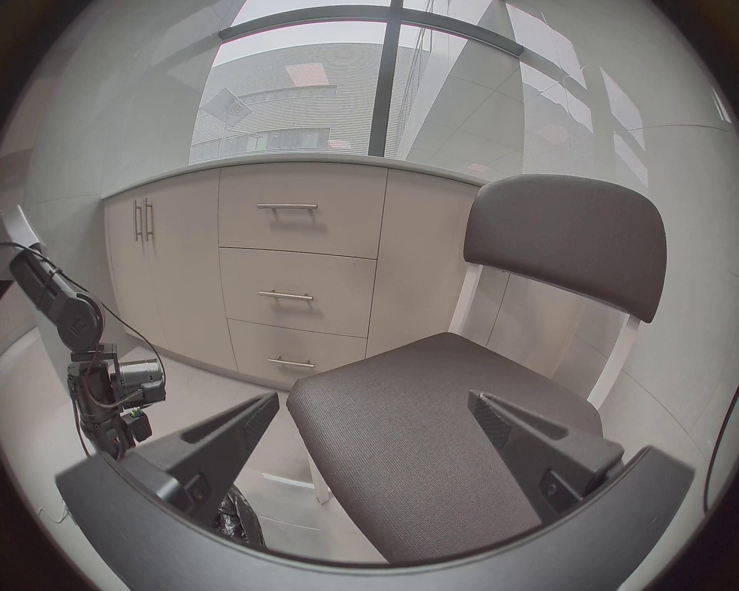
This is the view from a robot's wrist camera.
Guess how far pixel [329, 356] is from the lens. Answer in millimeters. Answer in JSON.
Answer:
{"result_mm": 584}
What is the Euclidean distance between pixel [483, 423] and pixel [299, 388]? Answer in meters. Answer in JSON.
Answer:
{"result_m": 0.210}
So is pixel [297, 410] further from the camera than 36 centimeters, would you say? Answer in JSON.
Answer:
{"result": false}
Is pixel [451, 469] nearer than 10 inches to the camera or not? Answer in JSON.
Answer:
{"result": true}
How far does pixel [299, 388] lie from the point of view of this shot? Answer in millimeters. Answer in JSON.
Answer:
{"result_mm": 222}
